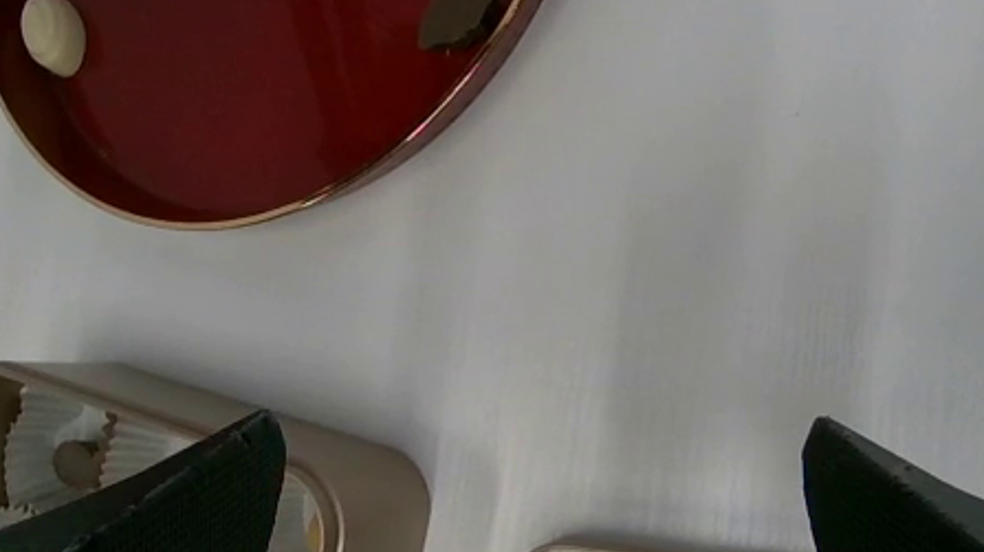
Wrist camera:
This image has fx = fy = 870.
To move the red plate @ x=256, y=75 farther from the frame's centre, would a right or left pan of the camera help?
right
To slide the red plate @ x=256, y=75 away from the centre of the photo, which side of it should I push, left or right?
right
